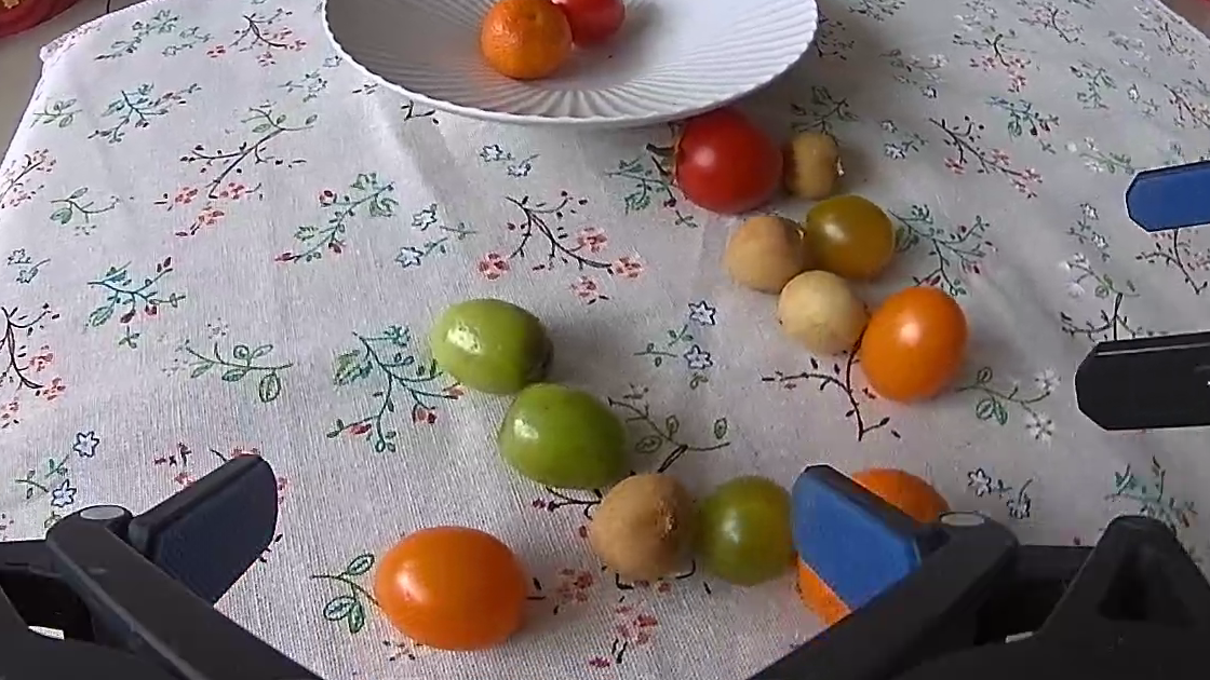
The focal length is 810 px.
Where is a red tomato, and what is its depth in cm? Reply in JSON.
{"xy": [723, 164], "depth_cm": 27.1}
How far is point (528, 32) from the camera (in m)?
0.317
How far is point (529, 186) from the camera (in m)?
0.302
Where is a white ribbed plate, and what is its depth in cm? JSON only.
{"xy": [717, 13], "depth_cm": 34.7}
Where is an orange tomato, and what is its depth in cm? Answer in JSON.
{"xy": [453, 588], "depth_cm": 17.1}
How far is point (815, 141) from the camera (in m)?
0.283
